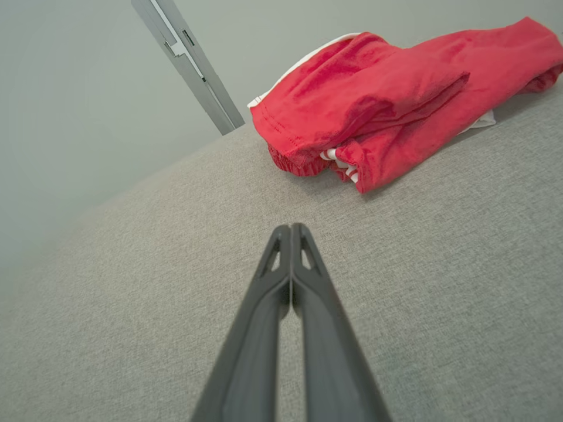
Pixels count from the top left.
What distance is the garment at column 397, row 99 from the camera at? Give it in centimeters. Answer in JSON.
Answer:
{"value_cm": 20}
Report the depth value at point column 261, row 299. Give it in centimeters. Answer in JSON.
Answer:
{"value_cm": 7}
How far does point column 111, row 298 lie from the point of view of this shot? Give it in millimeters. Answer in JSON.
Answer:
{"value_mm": 278}
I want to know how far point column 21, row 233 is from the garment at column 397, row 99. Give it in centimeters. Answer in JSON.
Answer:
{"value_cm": 113}
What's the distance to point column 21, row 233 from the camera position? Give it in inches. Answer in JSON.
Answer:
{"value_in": 34}
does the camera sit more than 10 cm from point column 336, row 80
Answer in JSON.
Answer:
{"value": true}
